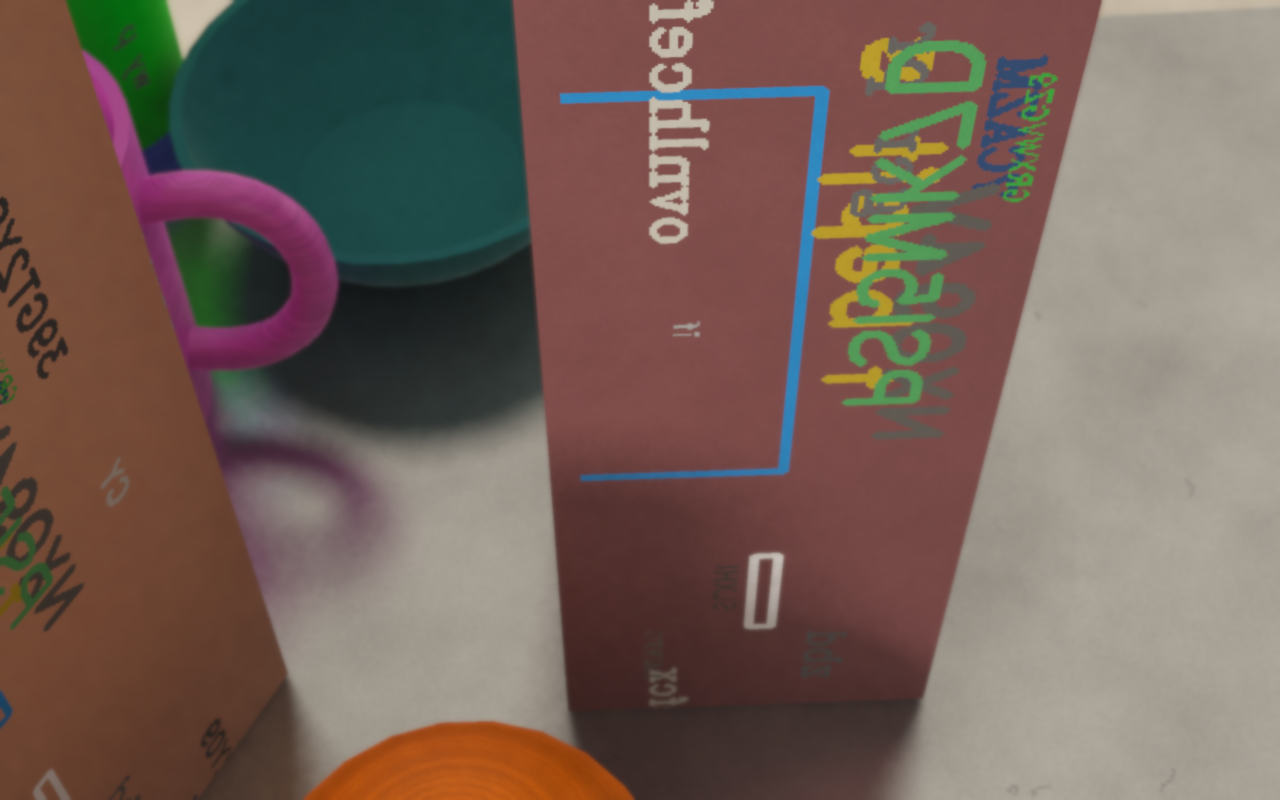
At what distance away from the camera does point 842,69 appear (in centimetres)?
25.0

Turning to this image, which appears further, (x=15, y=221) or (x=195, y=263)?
(x=195, y=263)

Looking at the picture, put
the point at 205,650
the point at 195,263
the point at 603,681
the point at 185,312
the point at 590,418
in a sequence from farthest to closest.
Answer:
the point at 195,263
the point at 185,312
the point at 603,681
the point at 205,650
the point at 590,418

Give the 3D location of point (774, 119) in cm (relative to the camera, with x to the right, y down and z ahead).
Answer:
(1.9, -3.9, 25.7)

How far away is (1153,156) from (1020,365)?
0.083m

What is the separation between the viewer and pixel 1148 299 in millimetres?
467

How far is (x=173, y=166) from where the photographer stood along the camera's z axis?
0.491 meters

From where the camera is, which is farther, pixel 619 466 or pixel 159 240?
pixel 159 240

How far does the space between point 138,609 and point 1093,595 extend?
0.209 metres

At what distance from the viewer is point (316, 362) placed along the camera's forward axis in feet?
1.497

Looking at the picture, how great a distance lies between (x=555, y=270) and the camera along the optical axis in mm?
281

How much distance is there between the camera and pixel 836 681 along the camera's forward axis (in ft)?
1.287

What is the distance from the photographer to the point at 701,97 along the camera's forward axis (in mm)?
253

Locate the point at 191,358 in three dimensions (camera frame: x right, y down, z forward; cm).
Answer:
(-10.3, -1.0, 42.7)

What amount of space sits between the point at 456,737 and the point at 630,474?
5.6 centimetres

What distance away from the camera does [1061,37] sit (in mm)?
247

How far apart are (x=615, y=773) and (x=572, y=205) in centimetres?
16.2

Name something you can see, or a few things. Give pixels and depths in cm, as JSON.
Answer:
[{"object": "bowl", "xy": [368, 127], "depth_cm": 49.8}]
